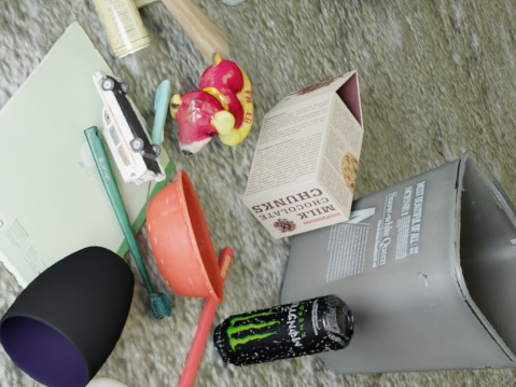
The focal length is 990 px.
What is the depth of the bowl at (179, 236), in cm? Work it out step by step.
Opposite edges: (176, 170), (218, 302)
Physical span ≈ 12.9 cm
Span in the image = √((218 - 176)² + (302 - 170)²) = 139 px
Depth = focal length × physical span / span in the image = 990 × 12.9 / 139 = 91.9 cm
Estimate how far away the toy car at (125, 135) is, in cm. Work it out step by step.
Opposite edges: (104, 73), (145, 183)
Physical span ≈ 10.8 cm
Span in the image = √((145 - 104)² + (183 - 73)²) = 117 px
Depth = focal length × physical span / span in the image = 990 × 10.8 / 117 = 91.4 cm
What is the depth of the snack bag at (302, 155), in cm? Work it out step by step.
Opposite edges: (318, 83), (293, 235)
Physical span ≈ 17.8 cm
Span in the image = √((318 - 293)² + (235 - 83)²) = 154 px
Depth = focal length × physical span / span in the image = 990 × 17.8 / 154 = 114.4 cm
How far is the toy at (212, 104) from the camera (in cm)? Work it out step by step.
Opposite edges: (222, 58), (222, 144)
Physical span ≈ 9.0 cm
Span in the image = 144 - 58 = 86 px
Depth = focal length × physical span / span in the image = 990 × 9.0 / 86 = 103.6 cm
